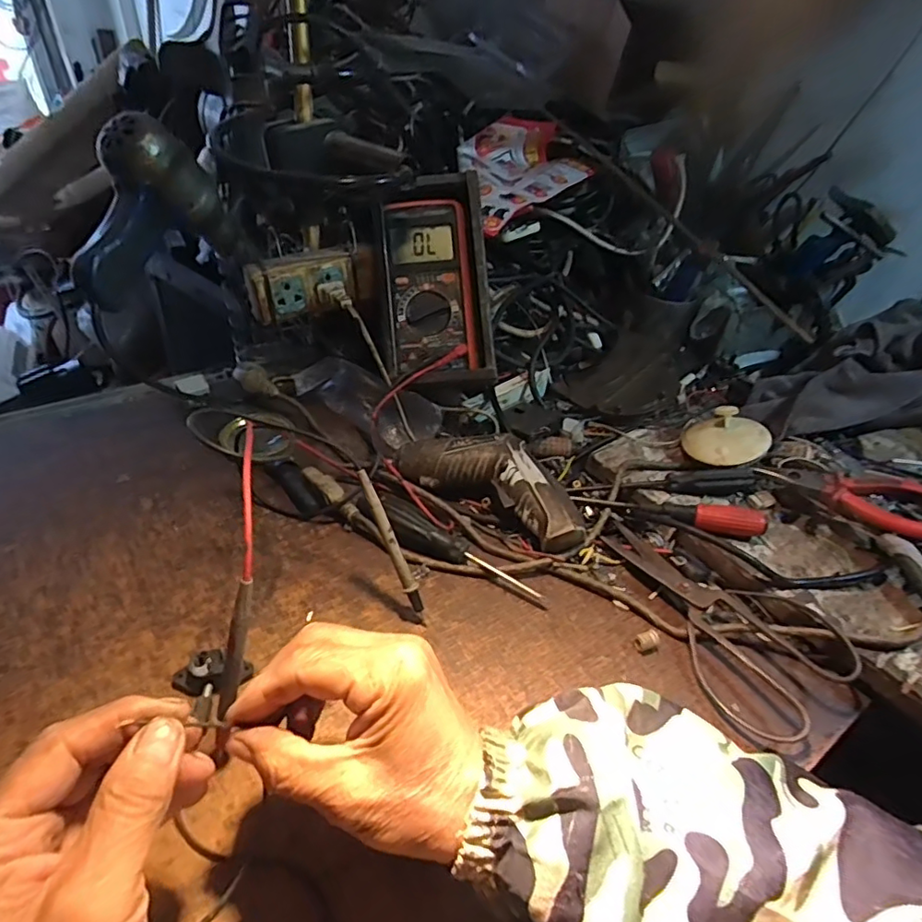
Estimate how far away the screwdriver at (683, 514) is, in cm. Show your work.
Opposite edges: (575, 497), (767, 528)
Actual size across the line of sight ≈ 16.5 cm
Size in pixels = √((767 − 575)² + (528 − 497)²) = 194 px
Focal length ≈ 570 px
Distance = focal length × actual size / size in pixels = 570 × 16.5 / 194 = 48.5 cm
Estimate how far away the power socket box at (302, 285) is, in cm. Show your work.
Opposite edges: (248, 296), (354, 276)
Actual size across the line of sight ≈ 10.4 cm
Size in pixels = √((354 − 248)² + (296 − 276)²) = 108 px
Distance = focal length × actual size / size in pixels = 570 × 10.4 / 108 = 54.9 cm
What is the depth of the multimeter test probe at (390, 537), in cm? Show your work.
Opposite edges: (358, 470), (425, 621)
Actual size across the line of sight ≈ 11.6 cm
Size in pixels = √((425 − 358)² + (621 − 470)²) = 165 px
Distance = focal length × actual size / size in pixels = 570 × 11.6 / 165 = 40.1 cm
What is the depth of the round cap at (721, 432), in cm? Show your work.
Opposite edges: (680, 438), (772, 439)
Actual size across the line of sight ≈ 8.7 cm
Size in pixels = √((772 − 680)² + (439 − 438)²) = 92 px
Distance = focal length × actual size / size in pixels = 570 × 8.7 / 92 = 53.9 cm
